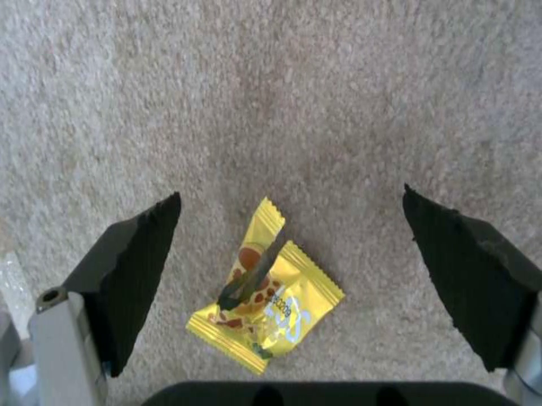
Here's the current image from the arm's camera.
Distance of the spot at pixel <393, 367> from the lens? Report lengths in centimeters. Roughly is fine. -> Looking through the camera, the spot at pixel <393, 367> is about 16cm away.
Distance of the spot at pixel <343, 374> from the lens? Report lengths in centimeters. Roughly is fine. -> Looking through the camera, the spot at pixel <343, 374> is about 17cm away.
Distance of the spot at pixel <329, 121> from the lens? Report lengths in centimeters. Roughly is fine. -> Looking through the camera, the spot at pixel <329, 121> is about 13cm away.
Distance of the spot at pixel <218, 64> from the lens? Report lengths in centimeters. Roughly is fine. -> Looking through the camera, the spot at pixel <218, 64> is about 13cm away.
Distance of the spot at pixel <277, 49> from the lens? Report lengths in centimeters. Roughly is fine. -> Looking through the camera, the spot at pixel <277, 49> is about 12cm away.
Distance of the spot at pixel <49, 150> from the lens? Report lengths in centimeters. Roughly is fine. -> Looking through the camera, the spot at pixel <49, 150> is about 18cm away.
